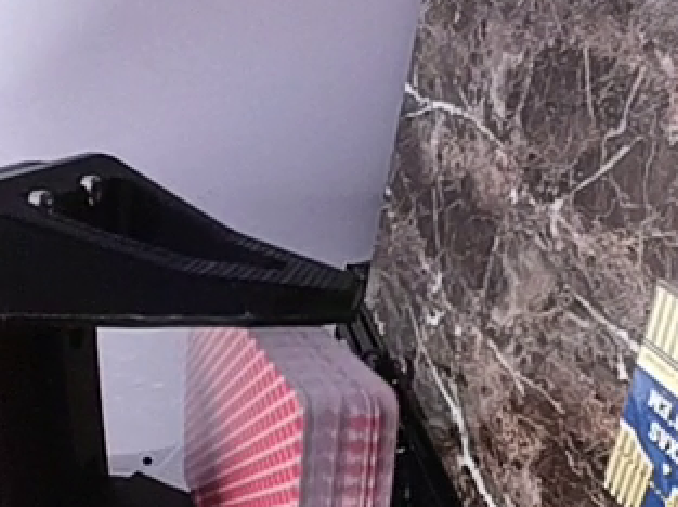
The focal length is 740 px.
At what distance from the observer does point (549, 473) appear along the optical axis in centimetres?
34.9

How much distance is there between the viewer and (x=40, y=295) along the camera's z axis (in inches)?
4.84

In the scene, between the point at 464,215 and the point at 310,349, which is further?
the point at 464,215

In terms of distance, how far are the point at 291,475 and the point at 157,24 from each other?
1.572 ft

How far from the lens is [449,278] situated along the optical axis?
468mm

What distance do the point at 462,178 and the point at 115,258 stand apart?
1.126 ft

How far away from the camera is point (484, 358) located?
421 mm

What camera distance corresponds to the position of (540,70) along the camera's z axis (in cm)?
35.8

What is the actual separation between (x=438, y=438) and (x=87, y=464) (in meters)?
0.328

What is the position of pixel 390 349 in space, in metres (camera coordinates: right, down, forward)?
(0.040, 0.074, 0.569)

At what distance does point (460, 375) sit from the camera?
45.0 centimetres

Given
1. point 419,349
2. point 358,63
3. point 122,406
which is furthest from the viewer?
point 122,406

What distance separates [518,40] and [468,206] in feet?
0.350

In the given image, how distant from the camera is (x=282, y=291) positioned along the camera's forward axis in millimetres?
133

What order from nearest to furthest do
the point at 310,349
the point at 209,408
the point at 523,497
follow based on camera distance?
the point at 310,349 → the point at 209,408 → the point at 523,497

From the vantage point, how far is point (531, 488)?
365 millimetres

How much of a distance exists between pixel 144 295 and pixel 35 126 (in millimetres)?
475

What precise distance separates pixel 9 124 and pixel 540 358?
0.427 metres

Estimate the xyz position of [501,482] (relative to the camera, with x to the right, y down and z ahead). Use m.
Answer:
(0.091, 0.129, 0.398)

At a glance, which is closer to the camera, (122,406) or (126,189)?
(126,189)

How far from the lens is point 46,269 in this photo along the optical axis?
0.123 meters

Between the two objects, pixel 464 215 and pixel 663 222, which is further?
pixel 464 215

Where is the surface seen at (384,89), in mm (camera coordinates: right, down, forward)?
(36, -133, 593)
